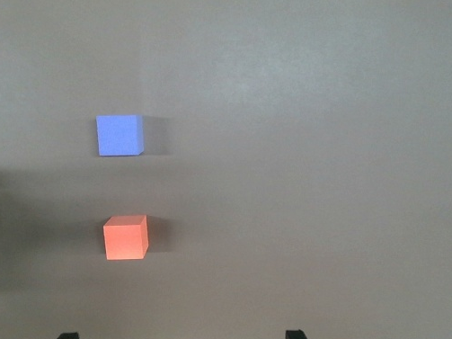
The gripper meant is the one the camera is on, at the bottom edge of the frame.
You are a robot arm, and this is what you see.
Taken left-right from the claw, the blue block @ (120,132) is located 114 mm left.
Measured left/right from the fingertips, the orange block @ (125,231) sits 117 mm left.
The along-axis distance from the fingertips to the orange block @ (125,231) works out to 406 mm.
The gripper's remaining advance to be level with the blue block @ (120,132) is 379 mm.
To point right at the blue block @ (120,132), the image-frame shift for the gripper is up.
